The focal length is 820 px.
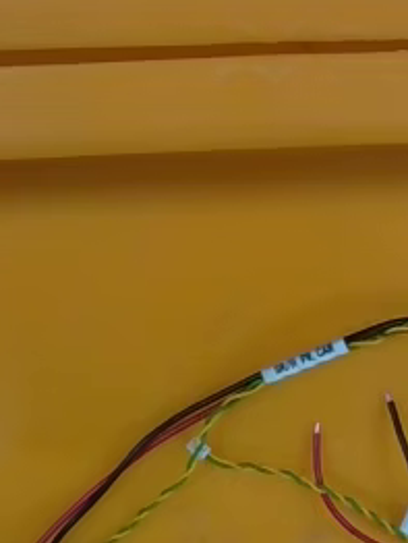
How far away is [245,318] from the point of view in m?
0.220

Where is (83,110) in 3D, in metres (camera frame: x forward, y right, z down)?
(0.149, -0.020, -0.027)

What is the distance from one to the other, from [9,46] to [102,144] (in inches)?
0.84

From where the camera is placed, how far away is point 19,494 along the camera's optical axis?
234mm

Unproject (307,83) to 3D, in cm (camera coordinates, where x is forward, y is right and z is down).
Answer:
(14.6, 1.8, -3.1)

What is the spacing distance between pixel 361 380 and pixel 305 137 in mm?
93

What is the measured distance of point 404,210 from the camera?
21.2 centimetres

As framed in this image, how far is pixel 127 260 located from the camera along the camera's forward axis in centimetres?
21.9

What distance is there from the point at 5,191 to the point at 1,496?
86mm

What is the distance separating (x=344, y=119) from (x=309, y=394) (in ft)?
0.316

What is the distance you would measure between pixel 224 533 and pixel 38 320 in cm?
8.0

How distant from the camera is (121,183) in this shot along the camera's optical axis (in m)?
0.215

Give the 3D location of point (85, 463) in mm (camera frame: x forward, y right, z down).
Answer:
(230, -33, 54)

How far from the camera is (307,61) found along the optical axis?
0.478 feet

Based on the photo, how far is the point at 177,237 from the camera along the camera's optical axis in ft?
0.711

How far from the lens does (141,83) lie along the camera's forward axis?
0.486ft

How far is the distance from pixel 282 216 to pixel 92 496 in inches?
3.76

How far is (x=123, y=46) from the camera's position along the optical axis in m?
0.148

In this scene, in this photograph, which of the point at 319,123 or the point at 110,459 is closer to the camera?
the point at 319,123
